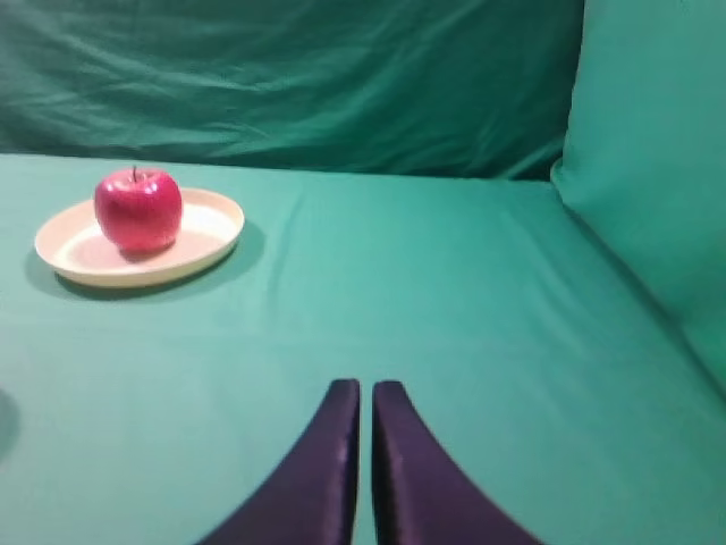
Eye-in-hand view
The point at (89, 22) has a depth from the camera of 28 in.
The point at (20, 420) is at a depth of 14 in.
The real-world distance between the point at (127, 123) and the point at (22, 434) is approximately 21 in.
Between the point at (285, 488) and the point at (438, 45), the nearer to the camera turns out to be the point at (285, 488).
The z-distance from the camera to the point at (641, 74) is 19 in.
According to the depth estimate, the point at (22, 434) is 14 in from the camera.
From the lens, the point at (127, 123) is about 30 in away.
